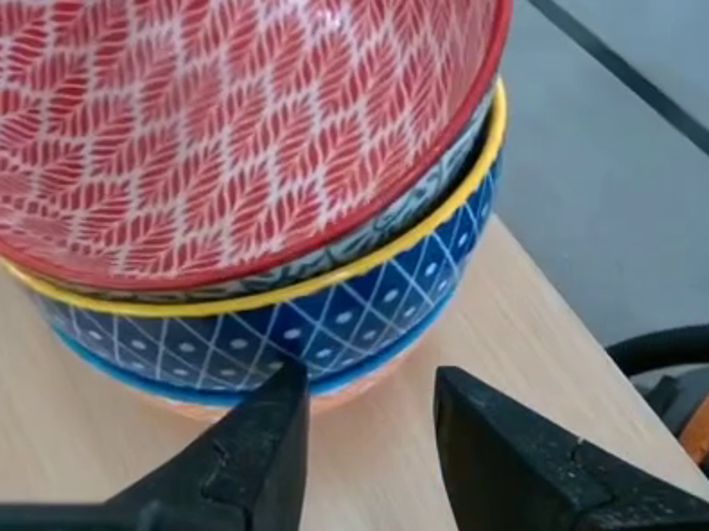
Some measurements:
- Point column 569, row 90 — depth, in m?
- approx. 1.682 m
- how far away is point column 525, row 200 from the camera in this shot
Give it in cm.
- approx. 147.0 cm
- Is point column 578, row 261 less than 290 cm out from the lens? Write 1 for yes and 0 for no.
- 1
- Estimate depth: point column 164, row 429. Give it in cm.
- approx. 32.3 cm
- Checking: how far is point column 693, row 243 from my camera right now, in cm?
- approx. 142.9 cm
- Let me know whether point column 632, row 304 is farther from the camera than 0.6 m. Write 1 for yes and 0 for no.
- 1
